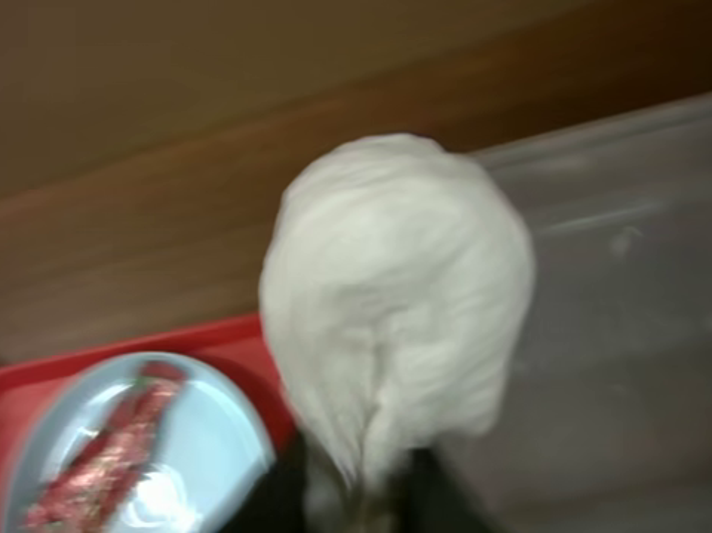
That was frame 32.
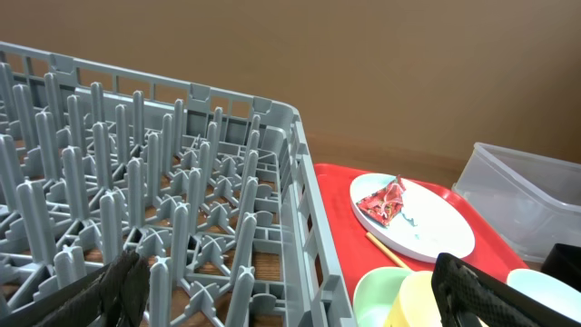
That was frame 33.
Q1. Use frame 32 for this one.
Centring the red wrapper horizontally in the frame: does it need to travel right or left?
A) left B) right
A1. B) right

